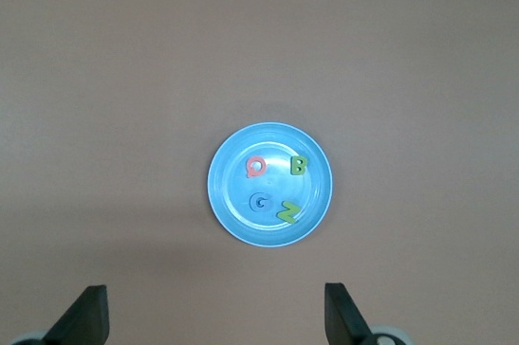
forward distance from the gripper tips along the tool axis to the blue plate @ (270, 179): 439 millimeters
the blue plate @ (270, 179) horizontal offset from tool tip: 65 millimeters right
